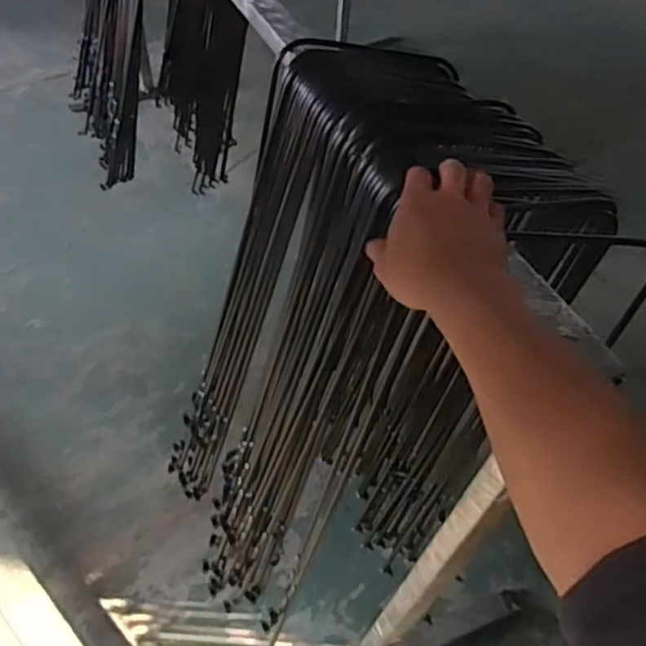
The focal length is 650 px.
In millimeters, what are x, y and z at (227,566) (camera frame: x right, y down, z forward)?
(-176, 445, 1217)

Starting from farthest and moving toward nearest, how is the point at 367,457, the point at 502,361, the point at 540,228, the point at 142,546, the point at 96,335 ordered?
the point at 96,335
the point at 142,546
the point at 367,457
the point at 540,228
the point at 502,361

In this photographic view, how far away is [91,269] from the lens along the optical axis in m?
2.243

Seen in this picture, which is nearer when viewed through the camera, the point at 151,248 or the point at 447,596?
the point at 447,596

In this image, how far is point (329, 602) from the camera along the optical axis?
1544mm

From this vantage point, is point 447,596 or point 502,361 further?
point 447,596

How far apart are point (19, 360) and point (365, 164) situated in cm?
160.1

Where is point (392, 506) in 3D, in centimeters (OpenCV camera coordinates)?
(14.3, 37.5, 135.9)

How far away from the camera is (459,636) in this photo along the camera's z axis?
4.909ft

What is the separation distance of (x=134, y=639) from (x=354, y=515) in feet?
1.825

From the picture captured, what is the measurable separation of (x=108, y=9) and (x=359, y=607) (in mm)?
1939

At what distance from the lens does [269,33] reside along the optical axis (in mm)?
1066

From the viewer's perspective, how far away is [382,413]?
1401 millimetres

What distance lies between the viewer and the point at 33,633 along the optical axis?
57.10 inches

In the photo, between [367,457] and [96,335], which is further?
[96,335]

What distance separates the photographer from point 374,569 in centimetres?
154.7

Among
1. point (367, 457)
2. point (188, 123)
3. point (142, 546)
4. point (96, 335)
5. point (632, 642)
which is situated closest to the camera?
point (632, 642)

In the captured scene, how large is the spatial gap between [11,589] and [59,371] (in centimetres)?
68.5

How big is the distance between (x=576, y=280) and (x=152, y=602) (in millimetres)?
1198

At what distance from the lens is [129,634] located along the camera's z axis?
1.470 m

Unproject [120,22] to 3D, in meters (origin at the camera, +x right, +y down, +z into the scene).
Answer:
(-0.640, -0.951, 2.016)

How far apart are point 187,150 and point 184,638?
1759mm

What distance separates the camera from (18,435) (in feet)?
6.251
